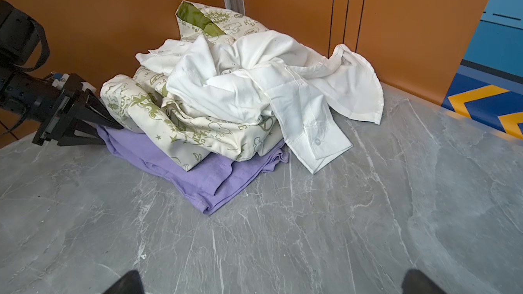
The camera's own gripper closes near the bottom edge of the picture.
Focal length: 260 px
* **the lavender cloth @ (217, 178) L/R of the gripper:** left
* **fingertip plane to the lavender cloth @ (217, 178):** 26.6 centimetres
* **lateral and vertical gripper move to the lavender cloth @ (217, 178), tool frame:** left by 8.0 centimetres / down by 15.0 centimetres
